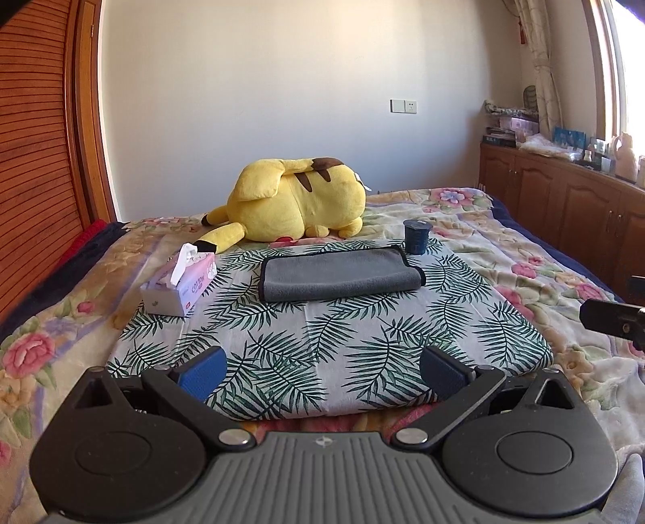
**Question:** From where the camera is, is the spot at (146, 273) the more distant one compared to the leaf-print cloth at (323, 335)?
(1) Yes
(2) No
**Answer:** (1)

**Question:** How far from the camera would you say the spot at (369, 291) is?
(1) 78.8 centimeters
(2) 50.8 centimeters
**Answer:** (2)

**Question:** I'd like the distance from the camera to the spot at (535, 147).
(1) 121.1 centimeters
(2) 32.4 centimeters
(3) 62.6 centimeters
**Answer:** (1)

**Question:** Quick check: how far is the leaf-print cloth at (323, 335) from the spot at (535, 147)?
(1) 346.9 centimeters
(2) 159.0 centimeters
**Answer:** (2)

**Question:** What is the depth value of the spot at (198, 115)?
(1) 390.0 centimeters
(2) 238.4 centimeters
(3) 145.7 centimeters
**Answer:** (3)

